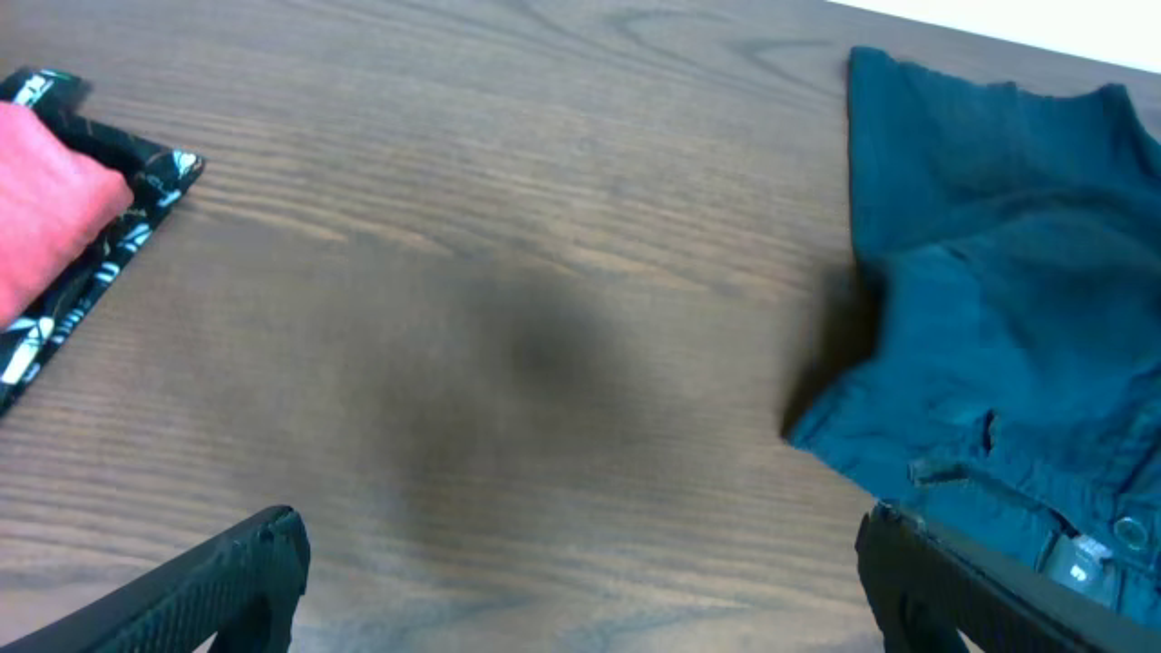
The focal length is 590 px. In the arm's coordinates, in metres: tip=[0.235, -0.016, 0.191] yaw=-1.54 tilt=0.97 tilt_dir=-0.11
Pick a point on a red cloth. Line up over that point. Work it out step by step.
Red cloth: pixel (44, 191)
Where the gripper would land: (492, 606)
Gap right in the picture ≈ -0.209 m
Gap up in the picture ≈ 0.156 m
Picture right, in the arm's axes = (cos(yaw), sin(yaw)) = (cos(-1.54), sin(-1.54)) = (0.031, -1.000)
Picture up, in the arm's axes = (-sin(yaw), cos(yaw)) = (1.000, 0.031)
Move = gap right * picture right + gap up * picture up = -0.209 * (0.031, -1.000) + 0.156 * (1.000, 0.031) = (0.150, 0.214) m
Goal = tip + move = (0.235, -0.016) + (0.150, 0.214) = (0.385, 0.198) m
Length of the move = sqrt(0.150^2 + 0.214^2) = 0.261 m
Lined up to begin with (within 0.02 m)? 0.261 >= 0.02, so no
